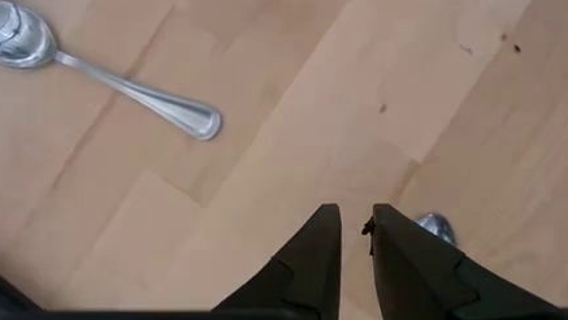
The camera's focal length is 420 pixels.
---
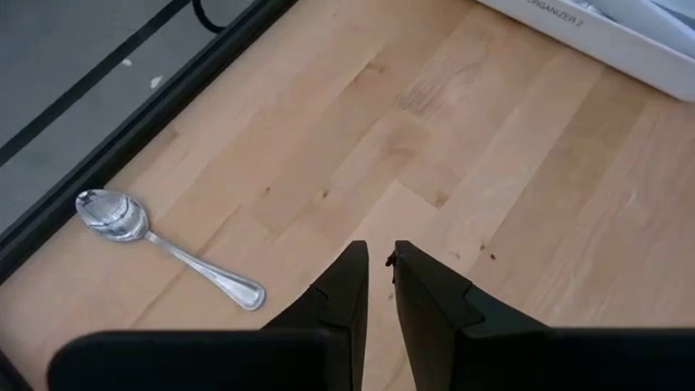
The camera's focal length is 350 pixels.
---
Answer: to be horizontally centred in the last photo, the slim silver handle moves right.
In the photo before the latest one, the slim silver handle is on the left.
